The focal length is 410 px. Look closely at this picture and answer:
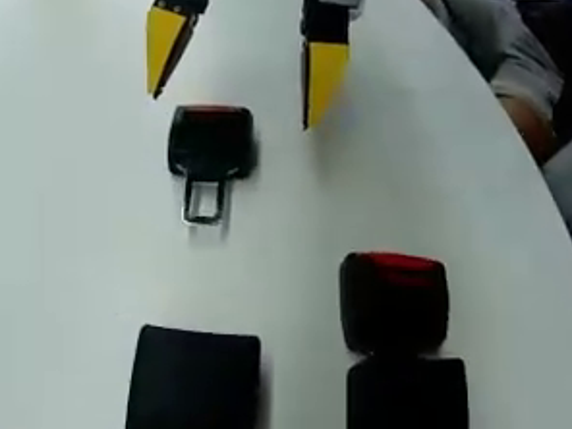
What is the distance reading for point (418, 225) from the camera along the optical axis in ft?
0.79

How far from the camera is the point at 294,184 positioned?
244 mm

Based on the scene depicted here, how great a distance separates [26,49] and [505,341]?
459mm

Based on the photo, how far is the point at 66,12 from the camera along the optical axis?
14.58 inches

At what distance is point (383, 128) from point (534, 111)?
2.344 feet

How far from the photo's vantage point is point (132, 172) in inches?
9.23

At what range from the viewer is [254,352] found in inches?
5.90

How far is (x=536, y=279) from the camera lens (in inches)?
9.13

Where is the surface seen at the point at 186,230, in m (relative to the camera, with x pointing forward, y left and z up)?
(0.214, 0.053, -0.009)

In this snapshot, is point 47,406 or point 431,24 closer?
point 47,406

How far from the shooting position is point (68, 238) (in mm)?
201

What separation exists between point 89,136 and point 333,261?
0.585 feet

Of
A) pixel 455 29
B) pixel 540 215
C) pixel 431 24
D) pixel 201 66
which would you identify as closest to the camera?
pixel 540 215

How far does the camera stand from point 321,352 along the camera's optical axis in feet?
0.61

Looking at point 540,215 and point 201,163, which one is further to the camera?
point 540,215

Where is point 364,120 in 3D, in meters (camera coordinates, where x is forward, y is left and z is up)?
(0.292, -0.059, 0.069)

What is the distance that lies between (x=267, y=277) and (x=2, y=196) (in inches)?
6.79

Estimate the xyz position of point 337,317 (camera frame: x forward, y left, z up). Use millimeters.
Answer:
(197, -26, -50)

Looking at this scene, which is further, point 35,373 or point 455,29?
point 455,29

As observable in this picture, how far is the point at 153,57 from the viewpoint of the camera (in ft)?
0.64

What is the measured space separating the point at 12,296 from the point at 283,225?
0.500 ft

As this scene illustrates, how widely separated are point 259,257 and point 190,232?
40 millimetres

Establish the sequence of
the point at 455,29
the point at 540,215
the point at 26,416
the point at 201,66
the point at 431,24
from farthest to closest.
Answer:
the point at 455,29
the point at 431,24
the point at 201,66
the point at 540,215
the point at 26,416
